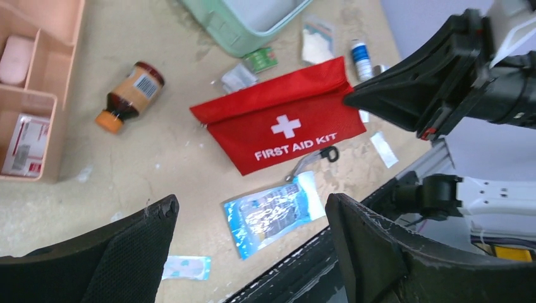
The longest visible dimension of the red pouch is 167 mm.
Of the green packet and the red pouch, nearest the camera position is the red pouch.
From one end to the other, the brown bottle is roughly 100 mm.
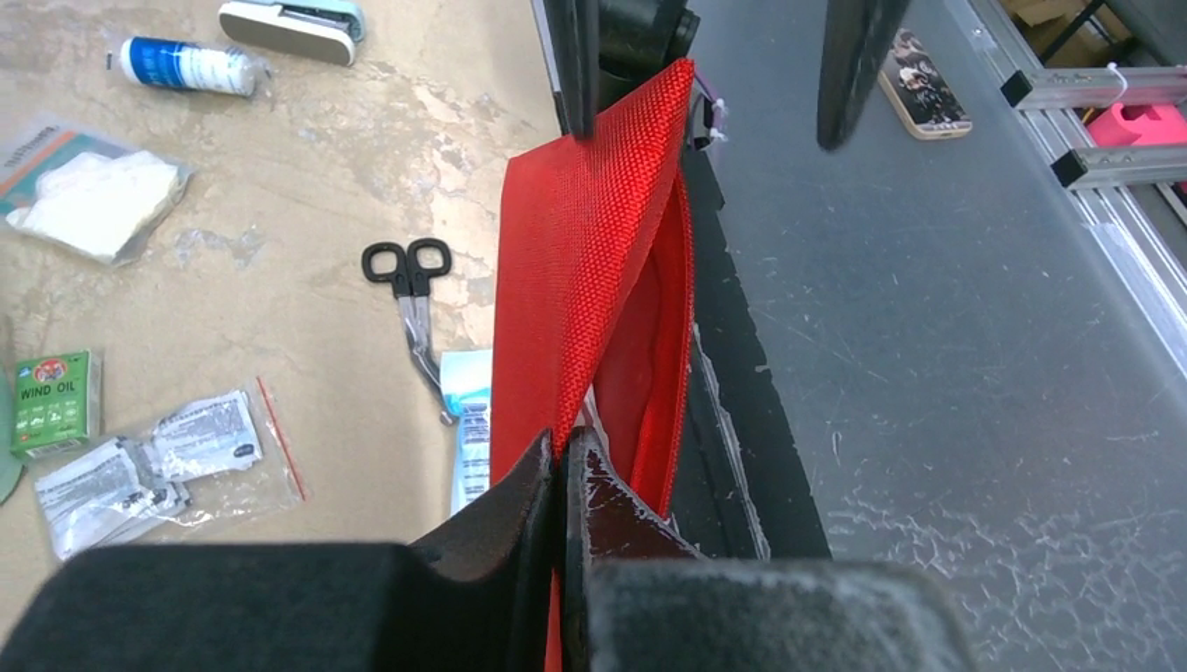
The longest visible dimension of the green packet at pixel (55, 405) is 57 mm.
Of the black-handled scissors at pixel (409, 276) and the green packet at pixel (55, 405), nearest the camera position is the green packet.
